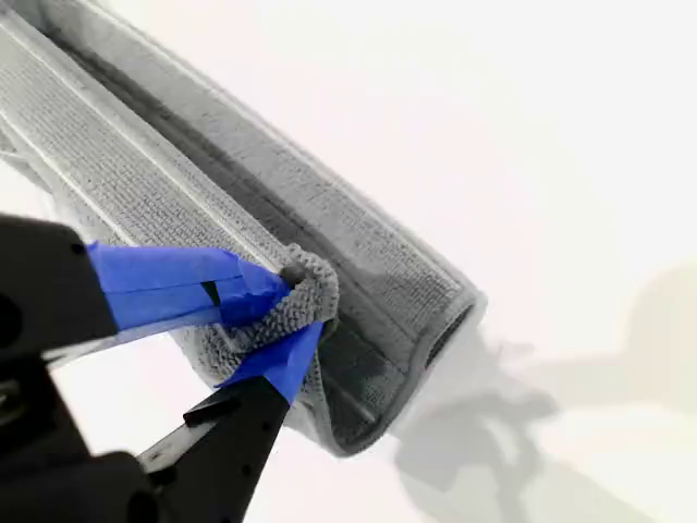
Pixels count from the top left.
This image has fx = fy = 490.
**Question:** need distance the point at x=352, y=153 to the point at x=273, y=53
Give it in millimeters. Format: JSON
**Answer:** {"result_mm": 56}

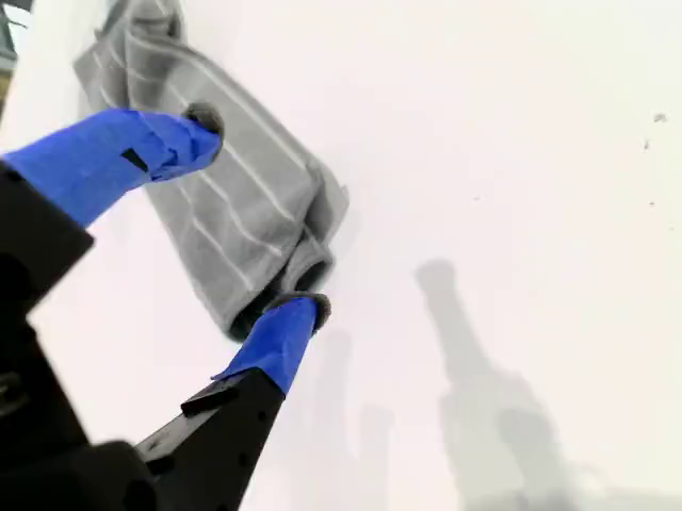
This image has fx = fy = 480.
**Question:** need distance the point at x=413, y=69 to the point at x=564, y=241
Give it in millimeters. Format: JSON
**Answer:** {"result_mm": 109}

